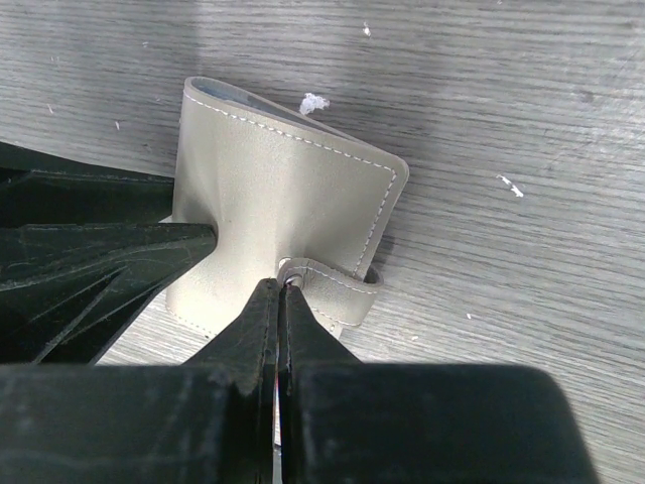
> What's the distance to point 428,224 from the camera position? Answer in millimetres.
148
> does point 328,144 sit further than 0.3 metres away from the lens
no
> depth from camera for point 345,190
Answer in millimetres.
136
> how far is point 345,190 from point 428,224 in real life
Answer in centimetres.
3.2
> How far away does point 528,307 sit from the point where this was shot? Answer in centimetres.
15.2
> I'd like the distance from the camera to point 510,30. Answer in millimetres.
114
